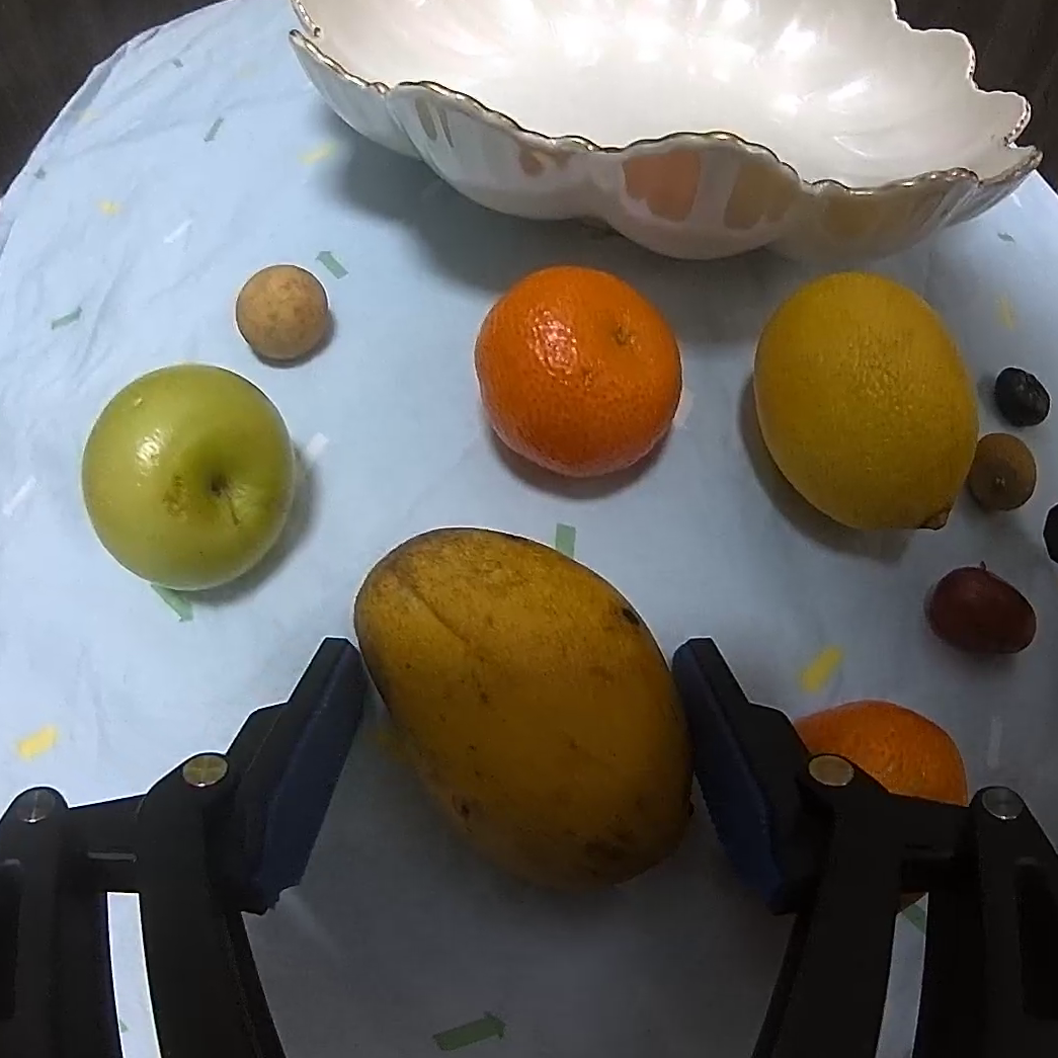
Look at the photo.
Input: If the lemon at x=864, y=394 were in the middle of the frame, which direction, left or right, would the camera turn to put the green apple there instead?
Output: Left.
Input: If you push the lemon toward the centre of the photo, on which side of it are you, left or right?
Output: Right.
Input: To pass between the mandarin at x=576, y=361 and the green apple without going around either, which side of the mandarin at x=576, y=361 should the fingers skim past, right or left?
Output: Left.
